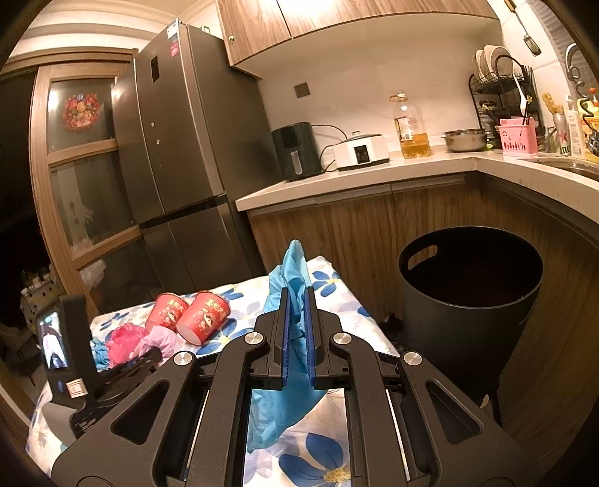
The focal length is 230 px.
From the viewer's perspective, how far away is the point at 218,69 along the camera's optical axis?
0.879 metres

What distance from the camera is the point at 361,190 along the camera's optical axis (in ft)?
2.605

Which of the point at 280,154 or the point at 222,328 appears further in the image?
the point at 280,154

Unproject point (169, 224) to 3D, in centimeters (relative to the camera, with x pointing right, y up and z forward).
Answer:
(-63.6, 6.8, 101.5)

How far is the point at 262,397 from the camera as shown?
0.106 m

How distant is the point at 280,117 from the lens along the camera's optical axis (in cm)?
131.1

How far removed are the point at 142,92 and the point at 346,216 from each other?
1.172 metres

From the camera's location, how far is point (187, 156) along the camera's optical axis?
2.711 feet

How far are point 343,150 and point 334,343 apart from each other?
1.038 metres

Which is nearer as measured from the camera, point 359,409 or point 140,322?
point 359,409

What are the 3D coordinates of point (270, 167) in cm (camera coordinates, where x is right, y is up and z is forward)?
(-15.6, 42.0, 129.4)

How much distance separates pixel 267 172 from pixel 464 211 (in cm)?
102.2

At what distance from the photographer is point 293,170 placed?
112.2 cm

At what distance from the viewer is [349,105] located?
1152 millimetres

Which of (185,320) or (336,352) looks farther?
(185,320)

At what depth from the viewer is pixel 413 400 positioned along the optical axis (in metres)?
0.044

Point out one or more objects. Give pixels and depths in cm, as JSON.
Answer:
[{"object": "bin", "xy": [471, 299], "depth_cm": 32.8}]

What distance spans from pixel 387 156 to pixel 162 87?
1116 mm
